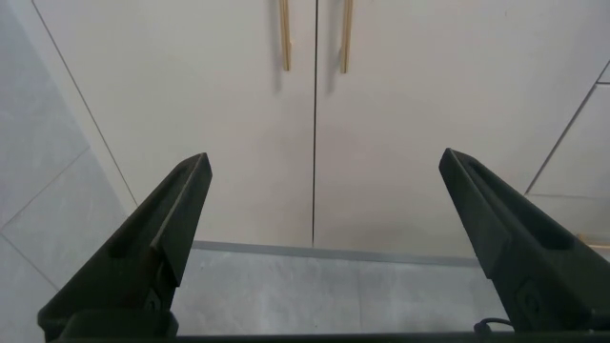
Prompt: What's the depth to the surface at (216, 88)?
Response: About 48 centimeters

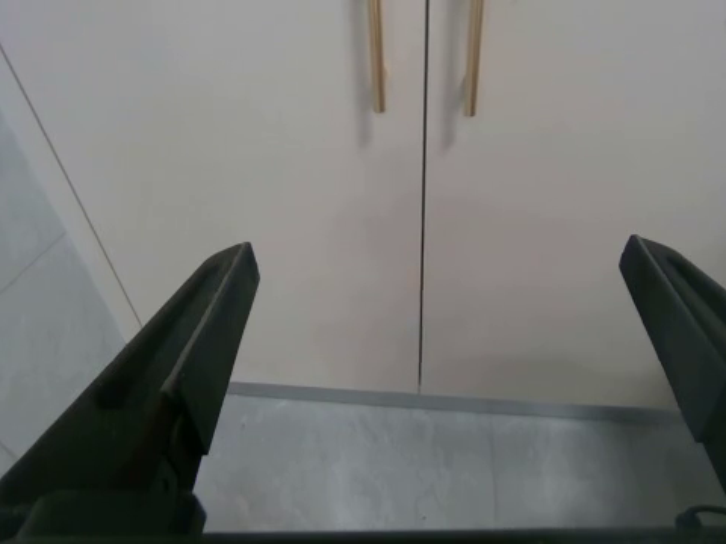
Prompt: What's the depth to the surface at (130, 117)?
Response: About 51 centimeters

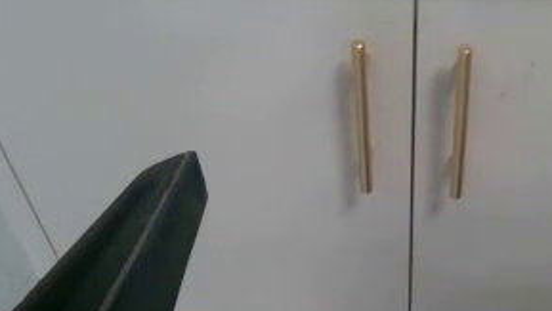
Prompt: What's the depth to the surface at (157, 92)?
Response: About 56 centimeters

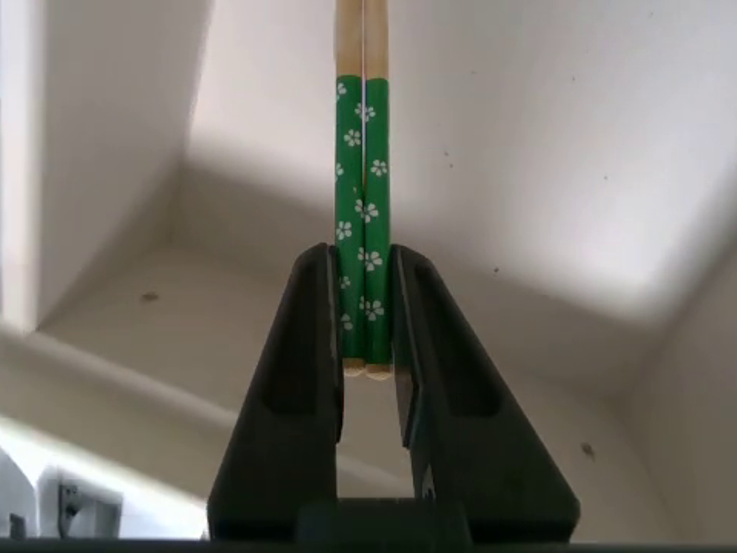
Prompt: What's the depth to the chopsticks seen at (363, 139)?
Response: About 14 centimeters

